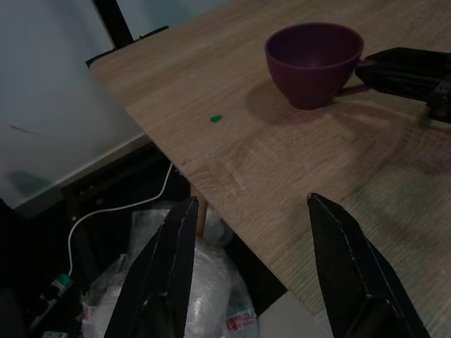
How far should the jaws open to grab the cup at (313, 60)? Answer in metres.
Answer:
0.098 m
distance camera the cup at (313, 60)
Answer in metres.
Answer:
0.342 m
